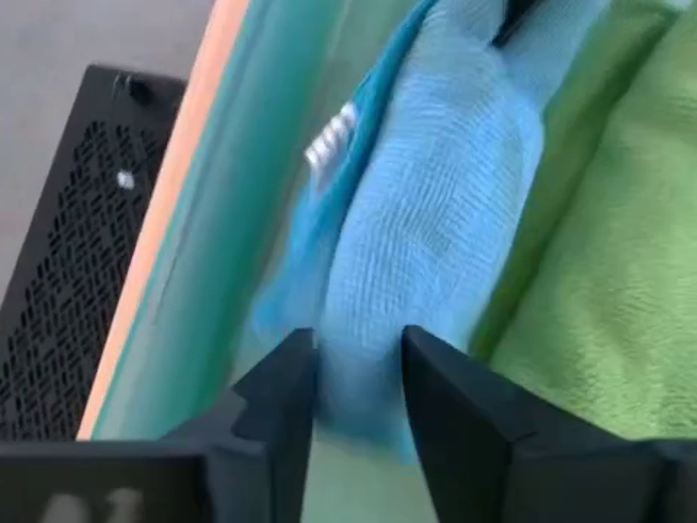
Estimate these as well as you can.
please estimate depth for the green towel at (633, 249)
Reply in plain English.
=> 0.122 meters from the camera.
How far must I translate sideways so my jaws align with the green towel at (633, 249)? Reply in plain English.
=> Close to 0.074 meters right.
